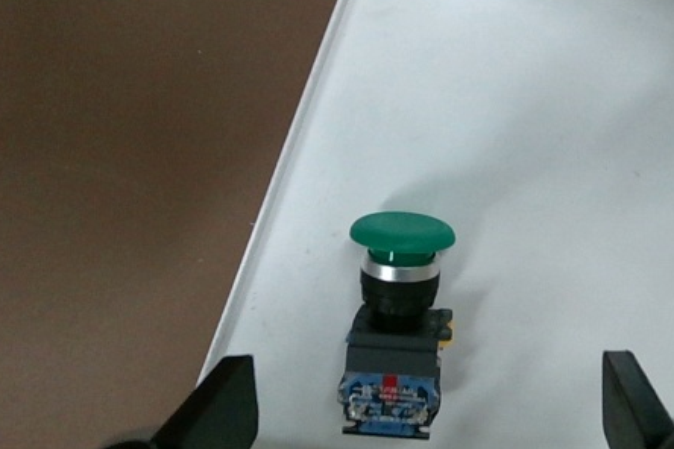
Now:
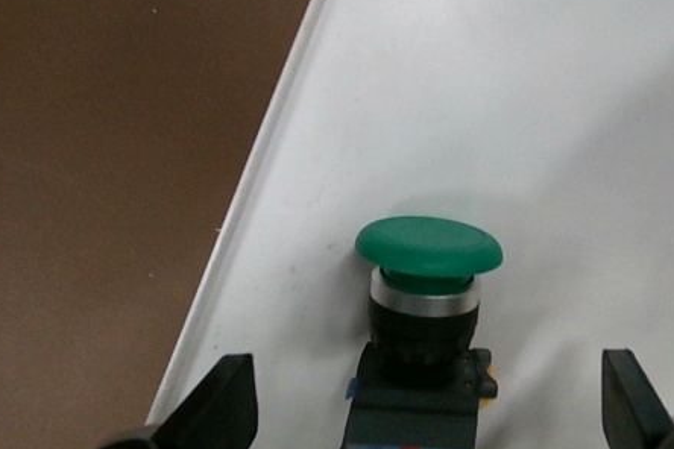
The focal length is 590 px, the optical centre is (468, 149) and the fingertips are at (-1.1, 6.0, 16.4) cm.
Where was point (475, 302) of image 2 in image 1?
[437, 271]
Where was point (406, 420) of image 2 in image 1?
[387, 356]
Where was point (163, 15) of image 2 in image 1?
[206, 55]
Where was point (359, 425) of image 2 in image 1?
[354, 359]
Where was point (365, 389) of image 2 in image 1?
[358, 334]
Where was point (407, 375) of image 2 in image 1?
[388, 324]
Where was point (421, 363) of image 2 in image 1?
[397, 315]
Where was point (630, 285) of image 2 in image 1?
[555, 260]
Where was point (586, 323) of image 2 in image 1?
[522, 287]
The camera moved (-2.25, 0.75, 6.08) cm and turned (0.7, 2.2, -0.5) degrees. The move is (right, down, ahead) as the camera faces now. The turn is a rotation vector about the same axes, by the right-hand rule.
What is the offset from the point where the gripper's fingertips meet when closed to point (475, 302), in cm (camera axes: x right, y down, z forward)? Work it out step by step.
Same point in image 1: (437, 271)
Lens distortion: small
Corrected for the turn = (437, 271) rotated by (-0.7, -2.2, 0.5) degrees = (413, 279)
Shift in x = 413 - 475 = -62 px
Pixels from centre = 413 - 468 = -55 px
Depth = (focal length * move right - pixels from centre * move ahead) / shift = (590 * (-2.25) - (-55) * 6.08) / (-62) = (-1327.5 - (-334.4)) / (-62) = -993.1 / (-62) = 16.0 cm
Right of the camera = (x - centre x) * depth / focal length = (475 - 468) * 16.0 / 590 = 0.2 cm
Down from the camera = (y - centre y) * depth / focal length = (302 - 149) * 16.0 / 590 = 4.1 cm
From the fingertips = (right, down, depth) - fingertips = (0.2, 4.1, 16.0) - (-1.1, 6.0, 16.4) = (1.3, -1.9, -0.4) cm
Would closing now pinch that exact spot? maybe
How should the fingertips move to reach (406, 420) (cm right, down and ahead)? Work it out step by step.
Same point in image 1: (387, 356)
Lens distortion: small
Corrected for the turn = (387, 356) rotated by (-0.7, -2.2, 0.5) degrees = (362, 365)
Shift in y = 365 - 420 = -55 px
Pixels from centre = 365 - 149 = 216 px
Depth = (focal length * move down - pixels from centre * move ahead) / shift = (590 * 0.75 - 216 * 6.08) / (-55) = (442.5 - 1313.28) / (-55) = -870.78 / (-55) = 15.8 cm
Right of the camera = (x - centre x) * depth / focal length = (406 - 468) * 15.8 / 590 = -1.7 cm
Down from the camera = (y - centre y) * depth / focal length = (420 - 149) * 15.8 / 590 = 7.3 cm
From the fingertips = (right, down, depth) - fingertips = (-1.7, 7.3, 15.8) - (-1.1, 6.0, 16.4) = (-0.6, 1.3, -0.6) cm
Would closing now pinch that exact spot? maybe
